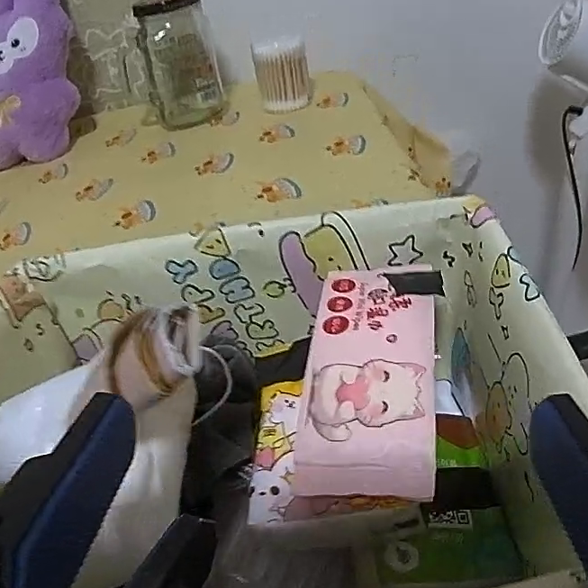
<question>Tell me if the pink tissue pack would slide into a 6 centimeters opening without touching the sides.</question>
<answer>Yes</answer>
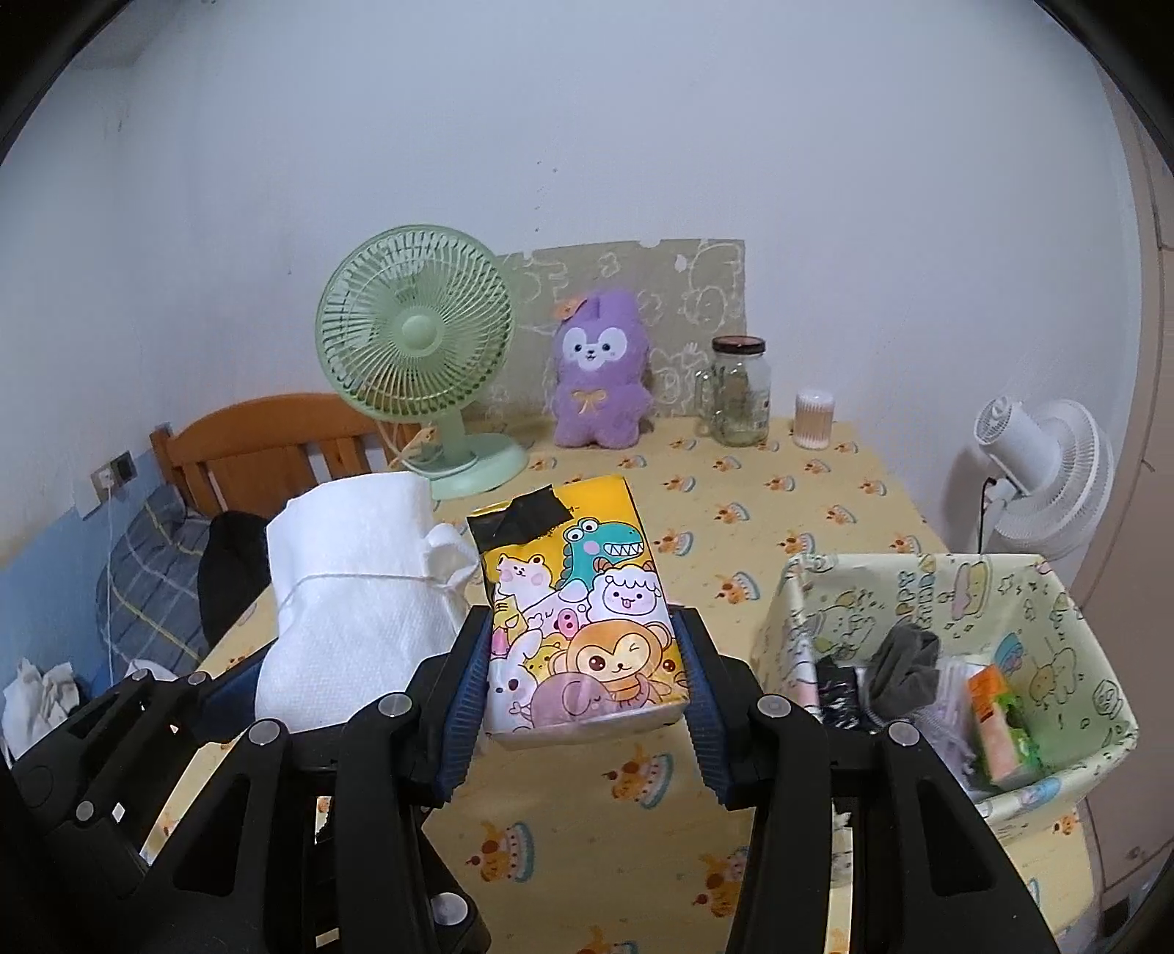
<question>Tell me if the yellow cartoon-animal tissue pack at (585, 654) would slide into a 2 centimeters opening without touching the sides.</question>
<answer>No</answer>
